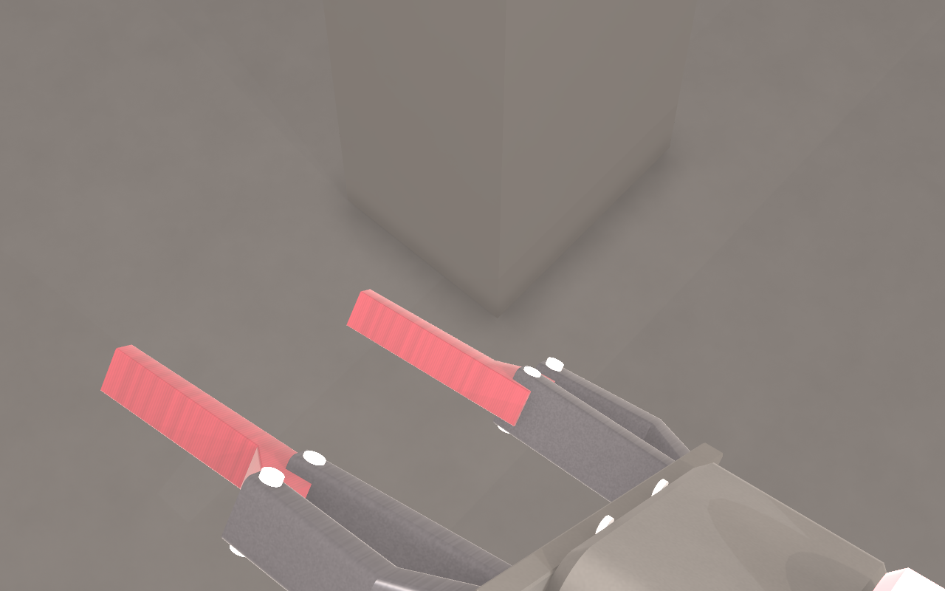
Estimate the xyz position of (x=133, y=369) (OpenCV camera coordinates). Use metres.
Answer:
(-0.069, 0.015, 0.335)

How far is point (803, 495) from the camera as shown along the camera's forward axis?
4.945 feet

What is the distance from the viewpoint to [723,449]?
1529mm

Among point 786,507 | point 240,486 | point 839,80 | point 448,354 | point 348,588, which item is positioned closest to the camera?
point 348,588

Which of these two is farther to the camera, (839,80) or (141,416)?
(839,80)

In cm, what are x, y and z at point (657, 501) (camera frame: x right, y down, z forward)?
(3.9, 4.3, 34.6)

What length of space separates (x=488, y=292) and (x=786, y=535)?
120.6cm

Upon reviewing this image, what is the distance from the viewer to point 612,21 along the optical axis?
1.348m

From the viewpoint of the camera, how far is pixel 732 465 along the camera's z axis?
59.89 inches

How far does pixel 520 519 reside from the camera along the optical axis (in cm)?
149.6

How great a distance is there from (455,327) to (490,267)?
3.83 inches

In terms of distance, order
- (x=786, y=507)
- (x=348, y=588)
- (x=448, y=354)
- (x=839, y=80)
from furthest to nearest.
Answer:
(x=839, y=80), (x=448, y=354), (x=786, y=507), (x=348, y=588)

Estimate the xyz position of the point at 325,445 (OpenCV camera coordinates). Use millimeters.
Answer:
(-135, 139, 1531)

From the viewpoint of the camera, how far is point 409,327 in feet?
1.385

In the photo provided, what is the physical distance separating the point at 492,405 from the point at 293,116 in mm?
1323

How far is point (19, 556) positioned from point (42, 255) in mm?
311

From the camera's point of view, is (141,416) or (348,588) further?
(141,416)

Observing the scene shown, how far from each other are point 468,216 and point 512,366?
1.055 m

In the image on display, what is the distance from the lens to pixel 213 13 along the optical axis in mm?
1770

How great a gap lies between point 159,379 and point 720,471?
0.130 meters

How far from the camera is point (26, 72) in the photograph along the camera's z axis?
1734mm

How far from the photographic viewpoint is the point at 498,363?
0.419 meters
